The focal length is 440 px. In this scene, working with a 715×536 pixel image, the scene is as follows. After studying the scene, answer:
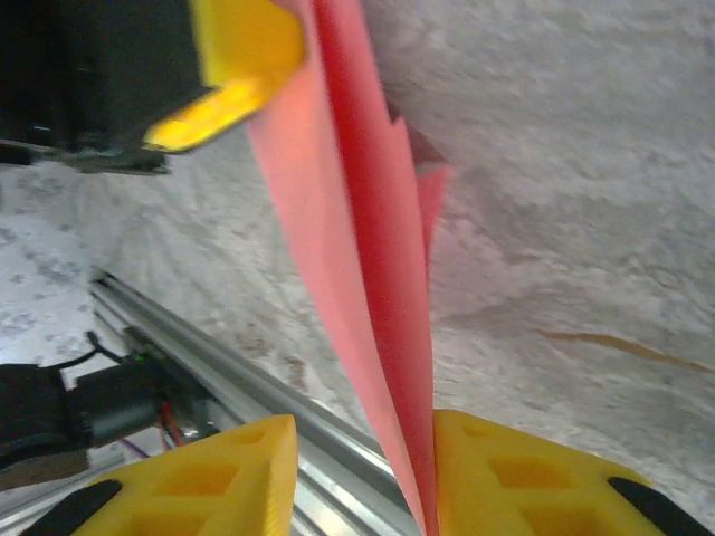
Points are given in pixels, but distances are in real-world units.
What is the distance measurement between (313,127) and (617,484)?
134 millimetres

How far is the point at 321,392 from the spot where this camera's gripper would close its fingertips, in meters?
0.106

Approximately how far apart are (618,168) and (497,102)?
0.032 meters

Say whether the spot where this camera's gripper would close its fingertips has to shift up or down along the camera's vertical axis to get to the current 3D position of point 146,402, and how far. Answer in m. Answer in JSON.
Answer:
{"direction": "down", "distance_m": 0.078}

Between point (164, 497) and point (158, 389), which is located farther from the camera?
point (158, 389)

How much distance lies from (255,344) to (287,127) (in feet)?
0.400

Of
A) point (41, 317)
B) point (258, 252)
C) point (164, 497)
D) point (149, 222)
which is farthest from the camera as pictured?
point (41, 317)

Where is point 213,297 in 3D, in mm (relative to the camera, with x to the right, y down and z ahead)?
(-90, 18, 269)

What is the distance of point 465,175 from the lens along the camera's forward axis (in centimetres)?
11.6

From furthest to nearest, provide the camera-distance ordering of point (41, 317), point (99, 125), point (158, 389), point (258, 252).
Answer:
1. point (41, 317)
2. point (158, 389)
3. point (258, 252)
4. point (99, 125)

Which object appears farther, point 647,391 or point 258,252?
point 258,252

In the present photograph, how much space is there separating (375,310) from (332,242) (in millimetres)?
32

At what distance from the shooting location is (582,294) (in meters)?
0.099

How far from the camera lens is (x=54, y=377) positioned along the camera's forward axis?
344mm

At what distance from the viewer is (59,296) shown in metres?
0.603

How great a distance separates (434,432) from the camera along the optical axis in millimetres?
89

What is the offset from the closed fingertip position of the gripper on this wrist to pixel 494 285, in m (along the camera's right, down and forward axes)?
(0.035, -0.031, 0.023)

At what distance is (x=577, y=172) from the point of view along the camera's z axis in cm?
9.4

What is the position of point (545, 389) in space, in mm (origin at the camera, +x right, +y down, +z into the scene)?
(48, 31, 111)

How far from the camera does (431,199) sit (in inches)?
4.96

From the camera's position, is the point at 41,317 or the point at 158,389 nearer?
the point at 158,389

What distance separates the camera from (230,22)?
5.20 inches

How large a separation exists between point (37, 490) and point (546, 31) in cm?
70.9

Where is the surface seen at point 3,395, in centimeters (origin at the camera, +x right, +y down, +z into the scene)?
(-25.5, 9.2, 31.1)

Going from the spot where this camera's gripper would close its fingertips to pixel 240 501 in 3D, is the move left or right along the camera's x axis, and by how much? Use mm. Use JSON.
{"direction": "left", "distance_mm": 17}

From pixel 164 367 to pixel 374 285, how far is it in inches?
11.53

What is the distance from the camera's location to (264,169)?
189 mm
